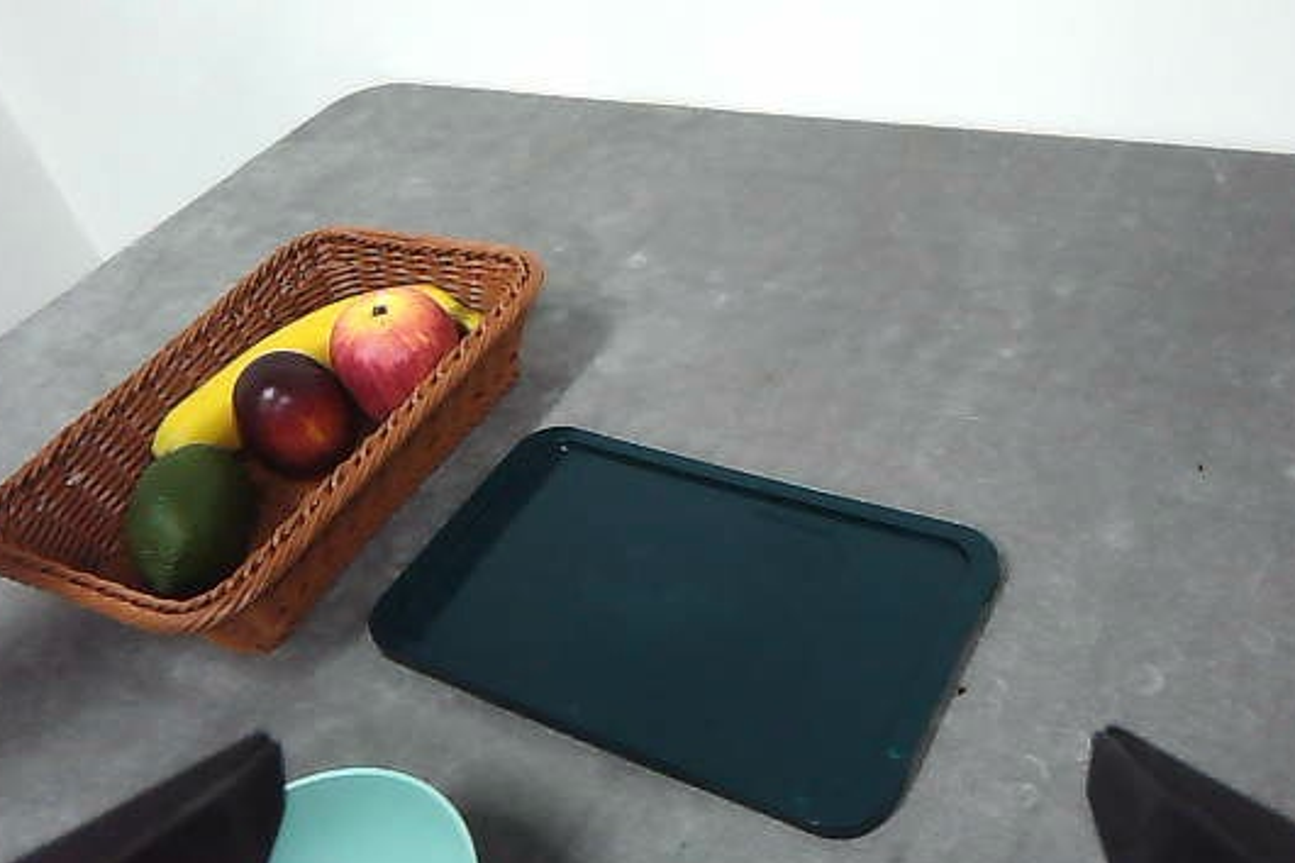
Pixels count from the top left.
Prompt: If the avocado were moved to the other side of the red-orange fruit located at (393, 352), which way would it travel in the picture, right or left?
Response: right

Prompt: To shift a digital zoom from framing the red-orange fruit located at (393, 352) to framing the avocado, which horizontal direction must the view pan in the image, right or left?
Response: left

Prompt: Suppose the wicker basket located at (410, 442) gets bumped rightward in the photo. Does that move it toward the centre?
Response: yes

